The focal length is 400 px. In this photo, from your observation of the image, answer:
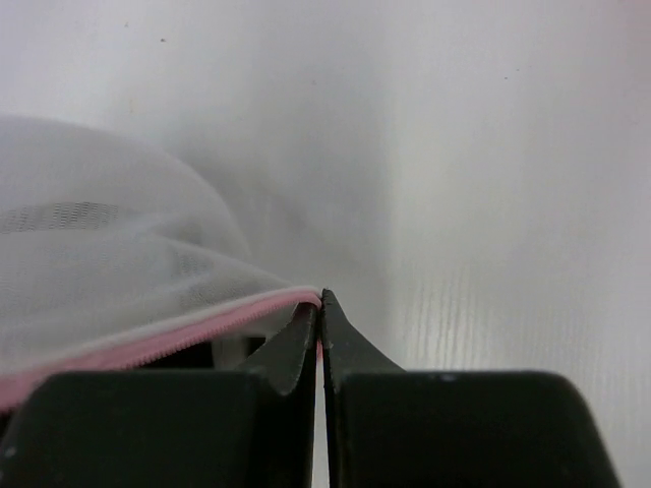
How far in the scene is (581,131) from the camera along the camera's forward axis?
0.685 ft

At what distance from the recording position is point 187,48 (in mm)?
250

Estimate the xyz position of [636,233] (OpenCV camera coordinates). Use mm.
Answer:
(160, -6, 202)

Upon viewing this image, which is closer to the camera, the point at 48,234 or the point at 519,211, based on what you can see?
the point at 48,234

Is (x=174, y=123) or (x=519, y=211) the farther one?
(x=174, y=123)

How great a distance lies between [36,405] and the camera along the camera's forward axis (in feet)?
0.106

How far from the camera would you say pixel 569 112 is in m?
0.210

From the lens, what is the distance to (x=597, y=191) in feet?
0.675

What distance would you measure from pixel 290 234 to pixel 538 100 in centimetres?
15.5

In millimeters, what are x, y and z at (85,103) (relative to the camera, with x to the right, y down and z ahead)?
(-157, -94, 260)

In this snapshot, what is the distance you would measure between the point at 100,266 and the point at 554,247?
0.227 metres

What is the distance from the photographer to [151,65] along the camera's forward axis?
25.4 cm

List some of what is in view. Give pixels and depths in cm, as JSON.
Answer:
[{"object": "laundry bag", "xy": [102, 254], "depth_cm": 18.5}]

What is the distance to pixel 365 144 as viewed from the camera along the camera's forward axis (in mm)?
227

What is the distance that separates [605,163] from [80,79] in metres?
0.321

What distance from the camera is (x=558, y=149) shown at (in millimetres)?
210

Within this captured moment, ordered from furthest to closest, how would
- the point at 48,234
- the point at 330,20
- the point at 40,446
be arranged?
the point at 330,20 > the point at 48,234 > the point at 40,446

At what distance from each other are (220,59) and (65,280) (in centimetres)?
15.7
